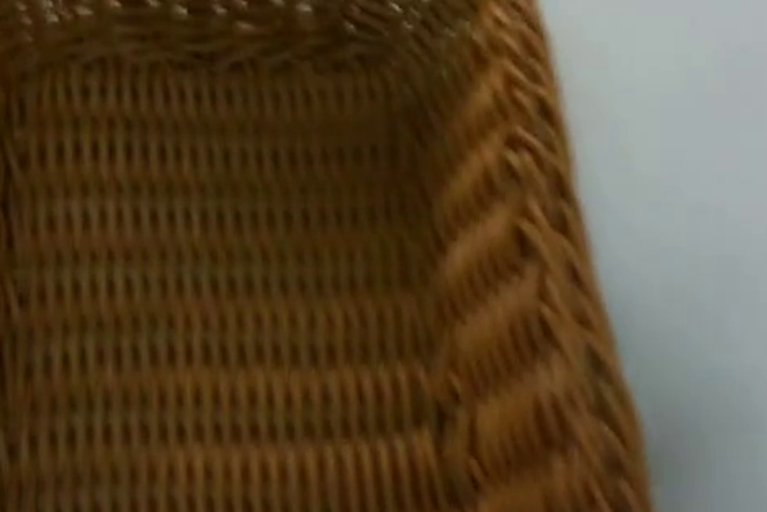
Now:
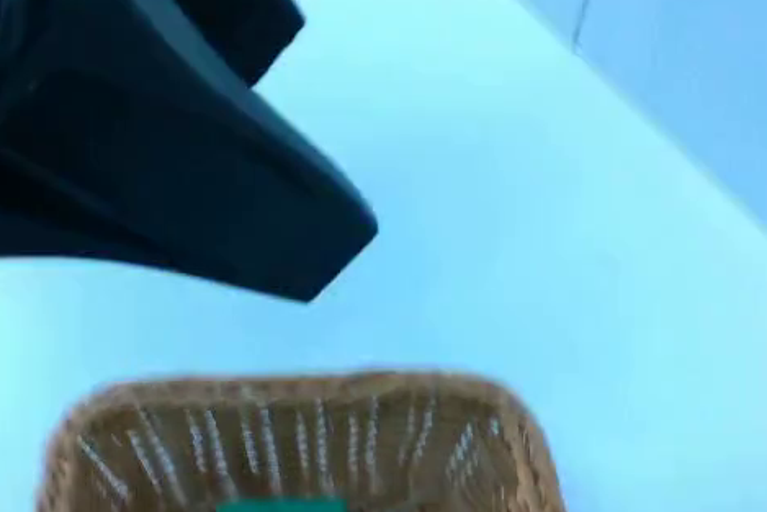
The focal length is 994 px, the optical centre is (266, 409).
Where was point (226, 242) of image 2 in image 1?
moved
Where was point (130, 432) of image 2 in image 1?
out of view
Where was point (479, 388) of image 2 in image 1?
out of view
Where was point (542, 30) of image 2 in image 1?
out of view
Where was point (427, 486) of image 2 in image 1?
[371, 29]
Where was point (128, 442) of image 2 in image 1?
out of view
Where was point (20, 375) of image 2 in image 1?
out of view
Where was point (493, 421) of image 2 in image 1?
out of view
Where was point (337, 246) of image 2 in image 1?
moved
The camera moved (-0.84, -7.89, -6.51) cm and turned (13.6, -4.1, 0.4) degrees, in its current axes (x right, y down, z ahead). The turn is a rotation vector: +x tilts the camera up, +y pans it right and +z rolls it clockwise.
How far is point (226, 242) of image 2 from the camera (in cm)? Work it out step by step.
In image 1: it moved, so can't triangulate
Depth by eye ≈ 15.9 cm
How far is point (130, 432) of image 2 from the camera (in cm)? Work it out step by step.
In image 1: out of view, so can't triangulate
Depth by eye ≈ 40.0 cm
